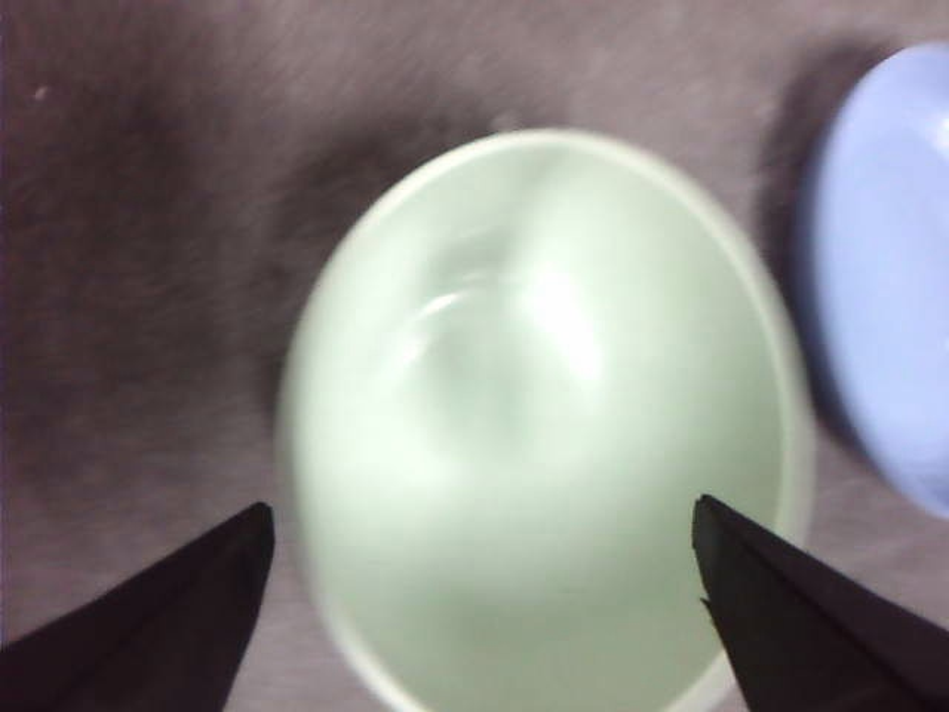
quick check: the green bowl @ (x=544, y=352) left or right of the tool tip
right
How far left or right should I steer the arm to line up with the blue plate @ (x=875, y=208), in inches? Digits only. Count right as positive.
6.4
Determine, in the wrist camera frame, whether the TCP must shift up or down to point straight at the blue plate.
up
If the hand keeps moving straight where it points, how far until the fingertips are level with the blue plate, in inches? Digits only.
7.2
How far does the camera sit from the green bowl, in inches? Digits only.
8.3
